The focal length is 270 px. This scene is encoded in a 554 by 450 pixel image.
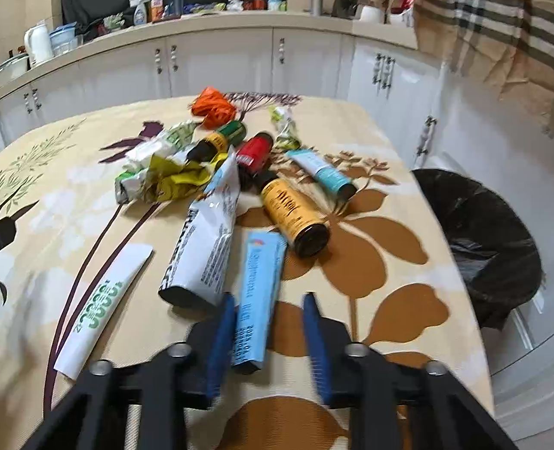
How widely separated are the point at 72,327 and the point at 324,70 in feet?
3.913

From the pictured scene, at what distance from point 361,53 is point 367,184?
0.964 metres

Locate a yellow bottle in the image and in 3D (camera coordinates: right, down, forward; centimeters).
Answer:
(295, 215), at (1.0, -0.5, 14.8)

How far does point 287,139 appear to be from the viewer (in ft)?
0.793

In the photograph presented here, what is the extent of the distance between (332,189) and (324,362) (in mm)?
122

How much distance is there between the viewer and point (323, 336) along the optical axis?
0.088m

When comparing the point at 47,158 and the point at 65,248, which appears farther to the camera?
the point at 47,158

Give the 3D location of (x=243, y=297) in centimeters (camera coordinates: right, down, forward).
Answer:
(-1.5, 3.3, 11.8)

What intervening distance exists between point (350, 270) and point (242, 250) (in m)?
0.064

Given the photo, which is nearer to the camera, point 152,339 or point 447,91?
point 152,339

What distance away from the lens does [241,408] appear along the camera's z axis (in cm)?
9.1

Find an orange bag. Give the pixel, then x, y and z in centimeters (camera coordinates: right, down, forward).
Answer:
[213,106], at (-7.0, -13.3, 26.9)

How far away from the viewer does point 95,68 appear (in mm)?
803

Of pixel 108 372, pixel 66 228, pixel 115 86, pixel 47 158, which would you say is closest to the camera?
pixel 108 372

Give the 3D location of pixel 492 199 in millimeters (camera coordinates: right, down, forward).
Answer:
(380, -49, 351)

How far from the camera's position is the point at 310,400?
9.5 centimetres

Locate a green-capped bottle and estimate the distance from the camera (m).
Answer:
[222, 140], 0.224 m

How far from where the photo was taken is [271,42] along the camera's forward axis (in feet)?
2.925

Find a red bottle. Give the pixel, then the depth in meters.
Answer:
(254,153), 0.201 meters

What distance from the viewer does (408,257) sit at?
0.503ft

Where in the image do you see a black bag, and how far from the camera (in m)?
[484, 241], 0.369 m

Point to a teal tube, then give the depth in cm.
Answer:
(321, 172), 19.0 cm

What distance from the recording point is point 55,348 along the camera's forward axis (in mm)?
96
